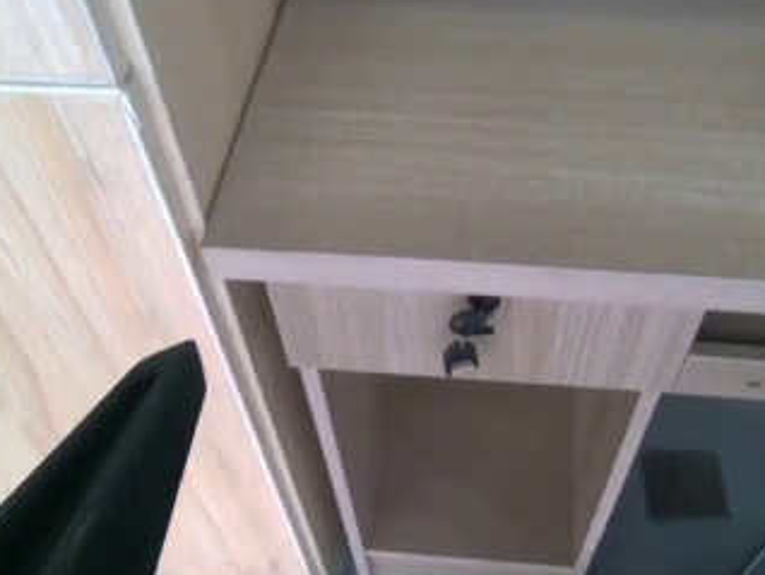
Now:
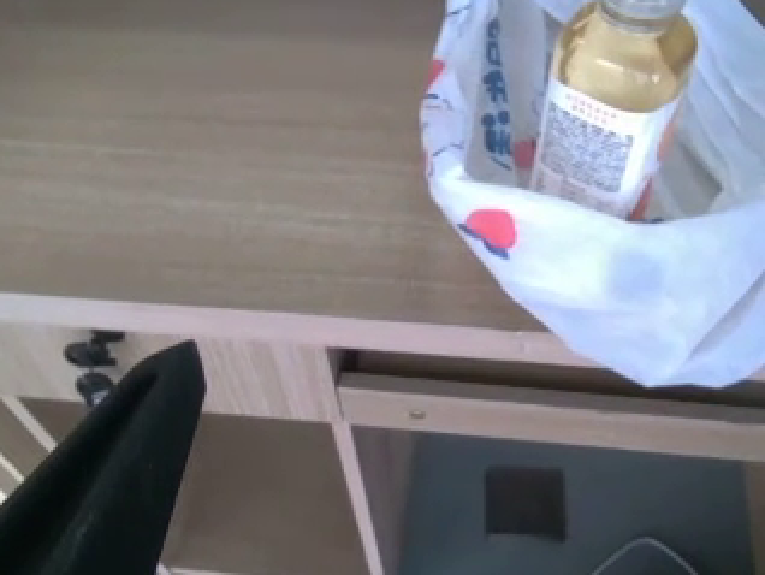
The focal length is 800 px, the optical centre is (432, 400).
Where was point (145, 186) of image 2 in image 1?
[518, 157]
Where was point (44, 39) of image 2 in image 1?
[359, 16]
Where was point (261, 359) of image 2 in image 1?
[629, 326]
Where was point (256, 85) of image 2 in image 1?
[588, 60]
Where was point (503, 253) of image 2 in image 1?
out of view
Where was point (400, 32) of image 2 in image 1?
[709, 9]
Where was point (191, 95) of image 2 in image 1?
[528, 69]
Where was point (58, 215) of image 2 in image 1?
[443, 185]
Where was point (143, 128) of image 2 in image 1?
[493, 102]
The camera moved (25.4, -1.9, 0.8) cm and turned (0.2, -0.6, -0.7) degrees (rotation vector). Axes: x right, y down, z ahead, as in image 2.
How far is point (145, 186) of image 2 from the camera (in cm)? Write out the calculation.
Same point in image 1: (518, 157)
Lens distortion: small
With the camera's turn undone = (518, 157) rotated by (-0.2, 0.6, 0.7) degrees = (529, 161)
Disparity in x = 529 − 145 = 384 px
Pixels from centre = 529 − 432 = 97 px
Depth = (focal length × move right − pixels from centre × move ahead) ÷ disparity = (800 × 25.4 − 97 × 0.8) ÷ 384 = (20320 − 77.6) ÷ 384 = 20242.4 ÷ 384 = 52.7 cm
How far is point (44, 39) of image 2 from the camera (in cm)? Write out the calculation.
Same point in image 1: (359, 16)
Lens distortion: small
With the camera's turn undone = (359, 16) rotated by (-0.2, 0.6, 0.7) degrees = (372, 19)
Disparity in x = 372 − 44 = 328 px
Pixels from centre = 372 − 432 = -60 px
Depth = (focal length × move right − pixels from centre × move ahead) ÷ disparity = (800 × 25.4 − (-60) × 0.8) ÷ 328 = (20320 − (-48)) ÷ 328 = 20368 ÷ 328 = 62.1 cm
